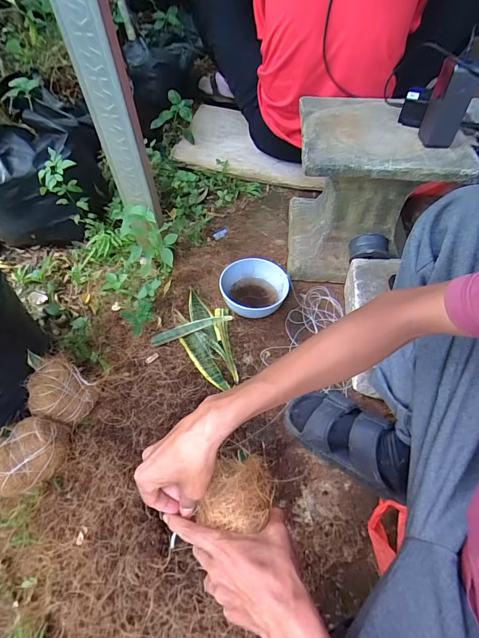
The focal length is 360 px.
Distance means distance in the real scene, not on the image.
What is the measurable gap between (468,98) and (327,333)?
21.60 inches

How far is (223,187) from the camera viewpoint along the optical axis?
1103mm

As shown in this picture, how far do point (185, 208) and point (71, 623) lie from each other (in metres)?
0.90

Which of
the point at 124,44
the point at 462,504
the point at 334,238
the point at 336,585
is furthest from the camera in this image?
the point at 124,44

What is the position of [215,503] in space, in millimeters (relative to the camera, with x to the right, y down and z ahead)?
(-24, 184, 357)

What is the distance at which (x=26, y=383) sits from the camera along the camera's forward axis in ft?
1.98

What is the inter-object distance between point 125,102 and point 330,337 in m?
0.54

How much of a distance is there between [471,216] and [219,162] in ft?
2.72

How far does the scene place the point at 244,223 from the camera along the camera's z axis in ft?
3.29

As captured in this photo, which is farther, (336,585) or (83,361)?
(83,361)

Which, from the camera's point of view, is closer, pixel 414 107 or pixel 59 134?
pixel 414 107

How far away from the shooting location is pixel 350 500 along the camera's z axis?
23.60 inches

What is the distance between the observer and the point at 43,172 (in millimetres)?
781

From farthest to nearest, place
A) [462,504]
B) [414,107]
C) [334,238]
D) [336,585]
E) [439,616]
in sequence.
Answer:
[334,238], [414,107], [336,585], [462,504], [439,616]

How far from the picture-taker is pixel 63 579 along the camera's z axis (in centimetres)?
51.7

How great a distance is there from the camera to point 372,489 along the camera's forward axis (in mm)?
592

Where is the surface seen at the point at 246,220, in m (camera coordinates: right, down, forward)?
(0.020, -0.276, 1.008)

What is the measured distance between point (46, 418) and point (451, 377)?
0.60 m

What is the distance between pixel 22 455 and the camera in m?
0.55

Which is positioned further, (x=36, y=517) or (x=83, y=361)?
(x=83, y=361)

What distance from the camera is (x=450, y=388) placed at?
1.328 feet

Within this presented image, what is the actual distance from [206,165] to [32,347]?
0.78 meters

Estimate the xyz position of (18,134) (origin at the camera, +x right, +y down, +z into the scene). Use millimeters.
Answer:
(-517, -430, 837)
